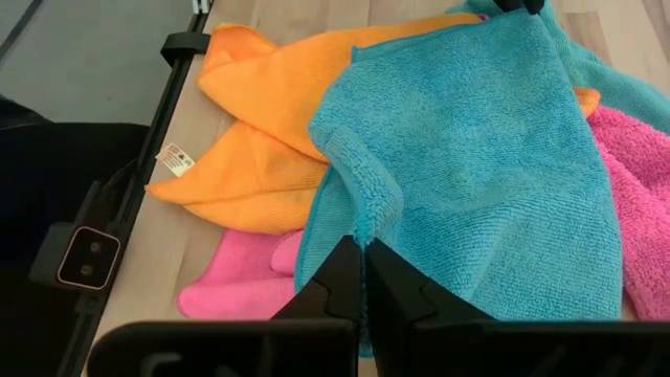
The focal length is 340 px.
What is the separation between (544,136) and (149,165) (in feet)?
1.099

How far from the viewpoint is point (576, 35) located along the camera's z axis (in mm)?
332

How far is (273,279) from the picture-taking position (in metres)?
0.234

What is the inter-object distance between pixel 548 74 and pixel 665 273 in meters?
0.142

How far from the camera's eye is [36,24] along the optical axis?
1.863m

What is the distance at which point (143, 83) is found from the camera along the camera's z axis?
155.6 cm

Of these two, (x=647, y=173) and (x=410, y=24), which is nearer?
(x=647, y=173)

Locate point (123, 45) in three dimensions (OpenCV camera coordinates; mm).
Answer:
(-1047, -732, 1693)

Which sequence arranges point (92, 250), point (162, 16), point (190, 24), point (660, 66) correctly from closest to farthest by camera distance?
1. point (92, 250)
2. point (660, 66)
3. point (190, 24)
4. point (162, 16)

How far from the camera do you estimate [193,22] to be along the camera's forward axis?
16.16 inches

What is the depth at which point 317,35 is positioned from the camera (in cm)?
35.4

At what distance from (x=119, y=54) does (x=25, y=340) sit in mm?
1773

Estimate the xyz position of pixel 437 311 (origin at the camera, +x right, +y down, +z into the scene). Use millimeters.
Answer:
(19, 22, 60)

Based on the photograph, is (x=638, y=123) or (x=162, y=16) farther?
(x=162, y=16)

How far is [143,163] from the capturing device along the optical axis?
0.333 m

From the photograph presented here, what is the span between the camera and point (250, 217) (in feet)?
0.847

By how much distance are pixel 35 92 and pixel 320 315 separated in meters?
2.180

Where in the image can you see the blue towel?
(471,178)
